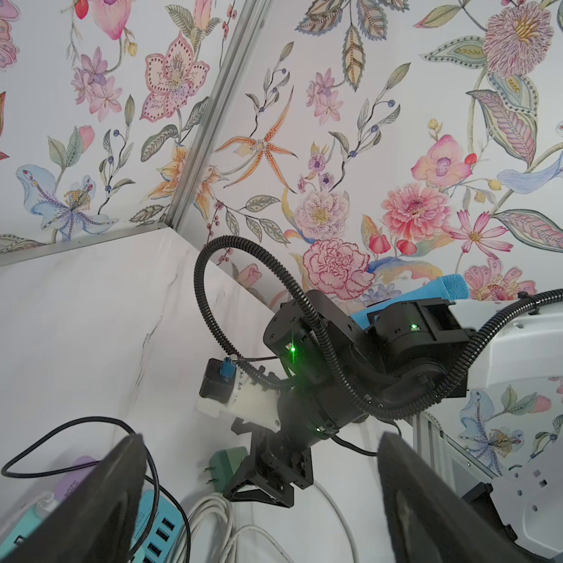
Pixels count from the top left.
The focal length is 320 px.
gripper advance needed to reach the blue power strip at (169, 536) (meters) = 0.099
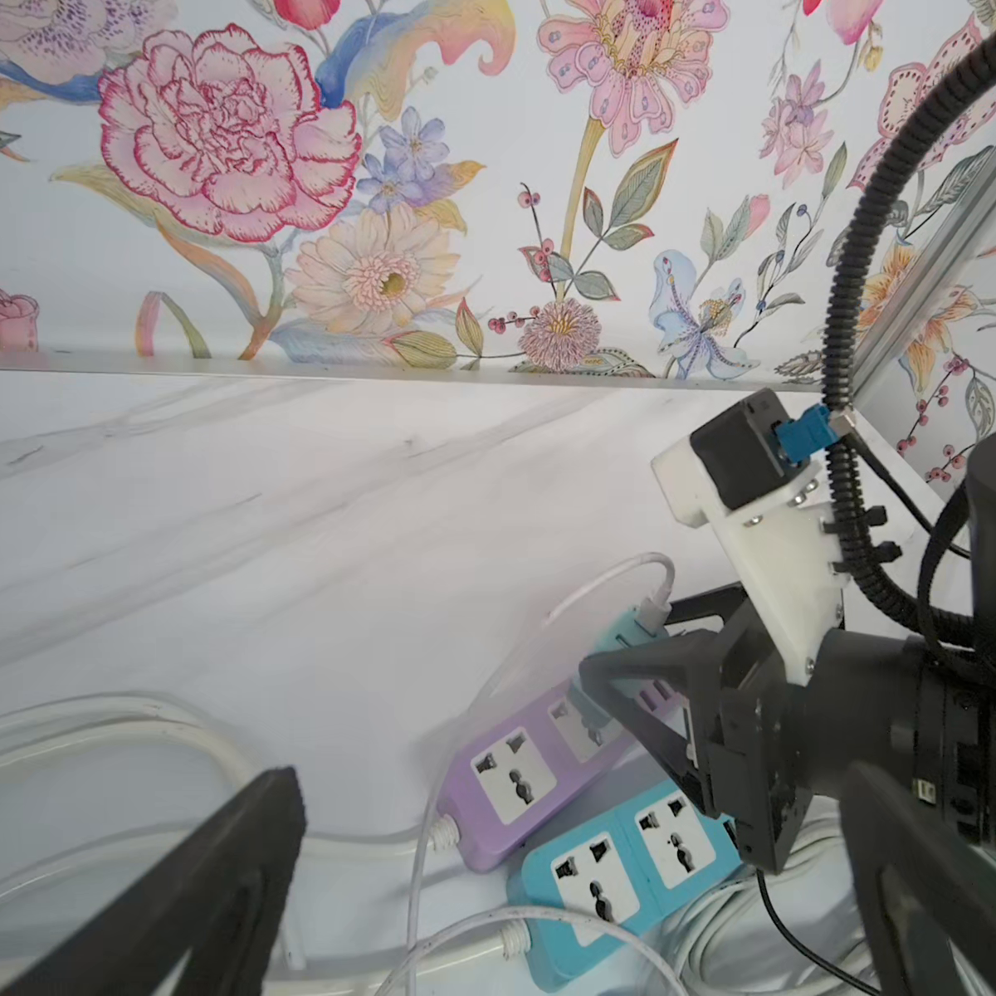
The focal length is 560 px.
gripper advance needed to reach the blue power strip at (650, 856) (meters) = 0.101
